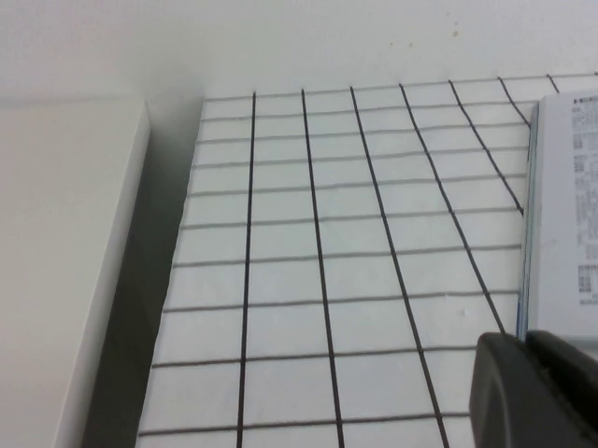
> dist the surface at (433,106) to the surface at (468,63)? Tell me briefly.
Estimated: 3 in.
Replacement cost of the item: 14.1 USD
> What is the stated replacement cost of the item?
The stated replacement cost is 14.1 USD.
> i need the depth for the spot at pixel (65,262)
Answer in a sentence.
It's 15 in away.
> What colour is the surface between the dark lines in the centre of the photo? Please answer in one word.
White
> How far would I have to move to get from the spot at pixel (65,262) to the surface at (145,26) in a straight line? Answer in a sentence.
It comes to 10 in.
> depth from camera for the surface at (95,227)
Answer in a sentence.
The surface at (95,227) sits about 17 in away.
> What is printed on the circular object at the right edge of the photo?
The object is rectangular, with small grey print.
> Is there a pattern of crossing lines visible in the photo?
Yes, there is.
